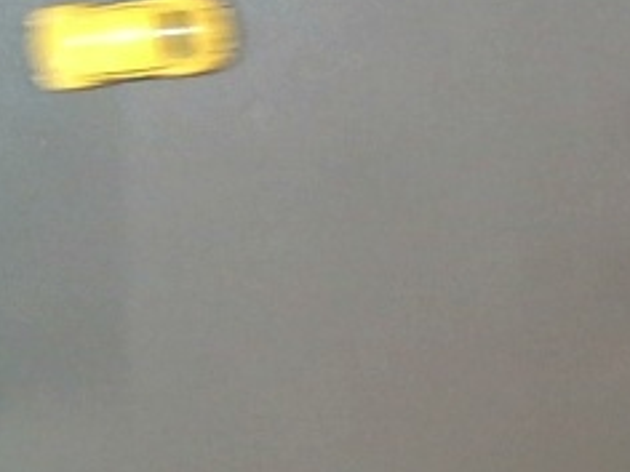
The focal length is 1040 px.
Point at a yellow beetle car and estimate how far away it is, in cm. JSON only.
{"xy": [177, 33], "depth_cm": 59.3}
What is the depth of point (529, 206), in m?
0.60
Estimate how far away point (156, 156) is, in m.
0.61
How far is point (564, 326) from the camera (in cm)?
60.6
